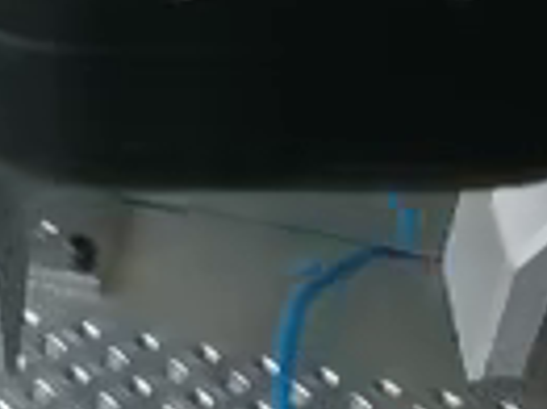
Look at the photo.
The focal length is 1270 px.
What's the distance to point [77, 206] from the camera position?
Roughly 449 mm.
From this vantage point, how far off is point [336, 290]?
447 mm from the camera.
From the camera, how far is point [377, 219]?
Close to 481 mm.
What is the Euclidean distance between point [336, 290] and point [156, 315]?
Roughly 67 mm.
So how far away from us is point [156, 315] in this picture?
Estimated at 420 mm.
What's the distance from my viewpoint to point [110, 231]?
Roughly 445 mm.
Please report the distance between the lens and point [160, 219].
Roughly 458 mm from the viewpoint.
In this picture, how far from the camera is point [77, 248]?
Maybe 429 mm.
